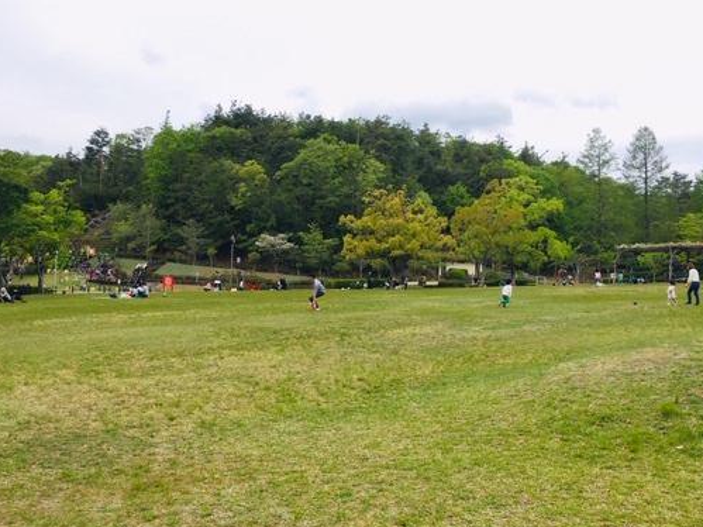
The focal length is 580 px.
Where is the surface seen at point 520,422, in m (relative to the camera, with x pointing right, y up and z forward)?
(2.38, -2.23, 8.19)

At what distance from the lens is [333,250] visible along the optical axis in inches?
2805

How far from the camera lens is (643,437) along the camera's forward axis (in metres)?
7.16

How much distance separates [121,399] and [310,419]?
3519 millimetres

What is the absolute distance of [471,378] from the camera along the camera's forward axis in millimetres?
11091

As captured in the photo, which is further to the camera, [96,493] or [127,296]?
[127,296]

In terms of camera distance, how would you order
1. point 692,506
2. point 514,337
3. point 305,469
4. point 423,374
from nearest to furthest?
point 692,506 → point 305,469 → point 423,374 → point 514,337

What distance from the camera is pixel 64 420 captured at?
8.90 metres

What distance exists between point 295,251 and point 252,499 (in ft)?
217

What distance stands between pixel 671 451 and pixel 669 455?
14cm

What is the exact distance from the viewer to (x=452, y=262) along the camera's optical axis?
2876 inches

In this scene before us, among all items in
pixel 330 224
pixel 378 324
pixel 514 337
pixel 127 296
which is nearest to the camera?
pixel 514 337

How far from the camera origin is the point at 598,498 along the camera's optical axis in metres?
5.64

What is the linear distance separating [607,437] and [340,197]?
69.5m

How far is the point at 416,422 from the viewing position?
8592 millimetres

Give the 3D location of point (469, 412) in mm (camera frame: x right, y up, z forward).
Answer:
(1804, -2266, 8873)

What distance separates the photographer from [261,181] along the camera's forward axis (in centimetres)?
7995

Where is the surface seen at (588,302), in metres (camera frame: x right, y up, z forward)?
(11.11, -1.82, 27.33)

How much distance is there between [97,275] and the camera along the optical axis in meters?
68.1

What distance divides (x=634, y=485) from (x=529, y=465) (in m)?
1.10

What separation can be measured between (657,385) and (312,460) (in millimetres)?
5489

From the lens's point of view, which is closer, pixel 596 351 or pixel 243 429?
pixel 243 429
